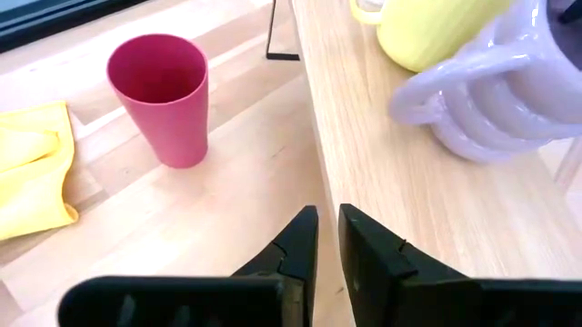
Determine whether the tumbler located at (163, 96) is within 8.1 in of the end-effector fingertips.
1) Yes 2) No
2)
